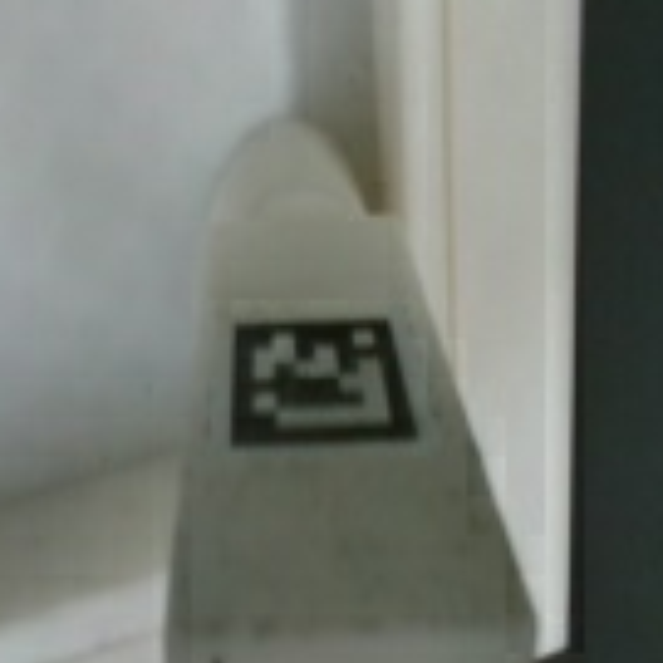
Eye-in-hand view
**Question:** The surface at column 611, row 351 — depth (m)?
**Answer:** 0.174

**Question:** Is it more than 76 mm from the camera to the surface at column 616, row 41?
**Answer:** yes

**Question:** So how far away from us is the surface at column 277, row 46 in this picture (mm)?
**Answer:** 145

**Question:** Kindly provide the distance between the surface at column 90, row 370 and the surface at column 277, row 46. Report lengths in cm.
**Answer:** 5.2

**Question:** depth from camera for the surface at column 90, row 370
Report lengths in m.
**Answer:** 0.153

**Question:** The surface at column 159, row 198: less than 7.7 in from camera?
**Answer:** yes

